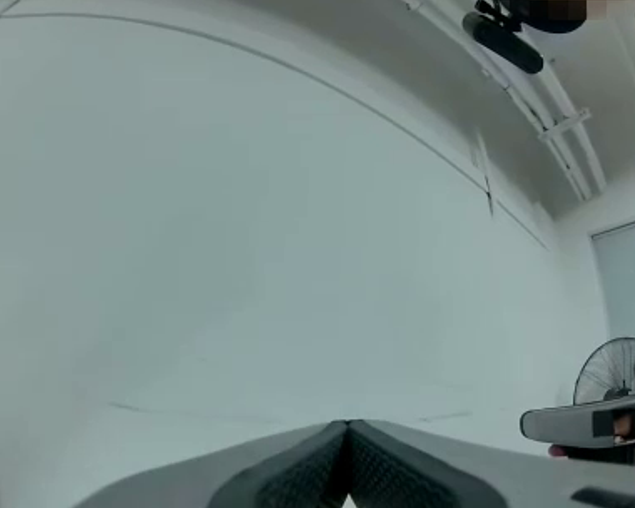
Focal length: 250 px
The camera is separated from the point at (413, 278) by 29.4 inches.
Between the point at (475, 106) and the point at (447, 233), the one that comes first in depth is the point at (447, 233).
Looking through the camera, the point at (228, 299) is about 19.9 inches away.
In the real scene, the point at (447, 233) and the point at (116, 326) are separated by 40.9 inches, point to point.
